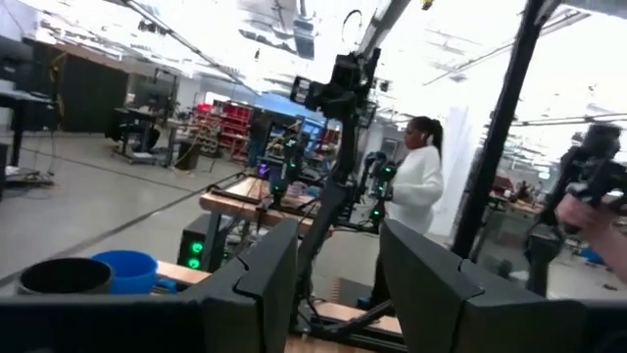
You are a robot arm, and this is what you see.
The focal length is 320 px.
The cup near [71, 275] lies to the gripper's left.
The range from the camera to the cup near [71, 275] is 342 millimeters.
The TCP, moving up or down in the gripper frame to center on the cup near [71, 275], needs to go 160 millimeters down.
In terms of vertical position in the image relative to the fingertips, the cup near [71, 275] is further down.
